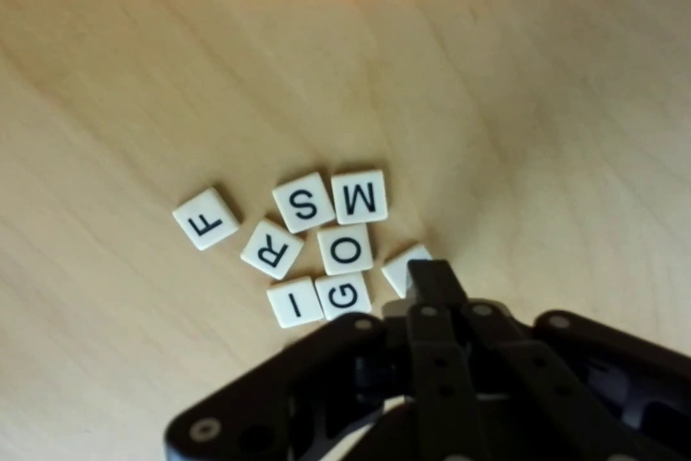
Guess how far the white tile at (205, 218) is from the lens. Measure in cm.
The camera is 17.3 cm from the white tile at (205, 218).

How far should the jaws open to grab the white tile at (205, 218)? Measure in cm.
Probably around 1.9 cm.

